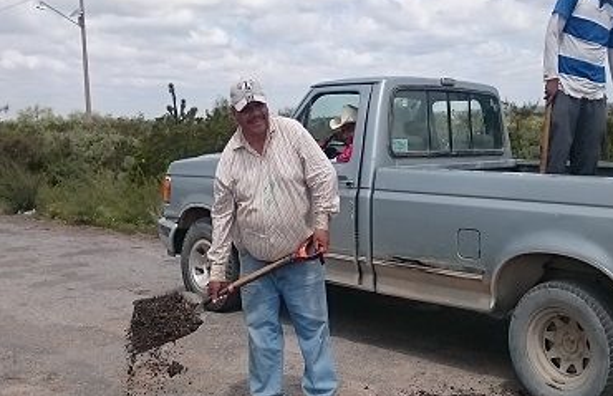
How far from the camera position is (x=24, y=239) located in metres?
12.4

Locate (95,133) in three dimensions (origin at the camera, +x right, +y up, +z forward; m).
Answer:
(-4.76, 1.45, 19.47)

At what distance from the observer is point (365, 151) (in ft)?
19.2

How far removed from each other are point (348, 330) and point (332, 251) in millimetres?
908

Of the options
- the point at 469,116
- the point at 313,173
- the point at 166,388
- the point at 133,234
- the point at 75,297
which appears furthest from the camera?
the point at 133,234

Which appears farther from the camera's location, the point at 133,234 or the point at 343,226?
the point at 133,234

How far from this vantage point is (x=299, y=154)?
449 cm

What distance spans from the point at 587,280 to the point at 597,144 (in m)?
1.82

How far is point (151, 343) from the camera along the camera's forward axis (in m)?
5.29

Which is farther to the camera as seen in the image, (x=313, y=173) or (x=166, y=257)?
(x=166, y=257)

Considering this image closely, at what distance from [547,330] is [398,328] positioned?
1.96m

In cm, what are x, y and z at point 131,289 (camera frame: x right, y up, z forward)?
(-174, -91, 855)

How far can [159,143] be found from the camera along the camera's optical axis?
50.2 ft

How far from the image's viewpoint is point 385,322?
6.88 m

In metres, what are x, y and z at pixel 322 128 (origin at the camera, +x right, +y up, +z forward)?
(0.12, 0.52, 6.44)

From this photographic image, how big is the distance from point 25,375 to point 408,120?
316 centimetres

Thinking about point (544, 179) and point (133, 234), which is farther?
point (133, 234)

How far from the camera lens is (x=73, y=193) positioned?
15.5 m

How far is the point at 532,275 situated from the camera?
5005mm

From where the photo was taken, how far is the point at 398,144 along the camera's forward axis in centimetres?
600

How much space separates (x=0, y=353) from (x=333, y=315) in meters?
2.59

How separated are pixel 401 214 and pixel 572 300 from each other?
52.0 inches

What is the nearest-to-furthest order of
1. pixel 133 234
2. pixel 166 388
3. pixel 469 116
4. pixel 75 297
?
1. pixel 166 388
2. pixel 469 116
3. pixel 75 297
4. pixel 133 234
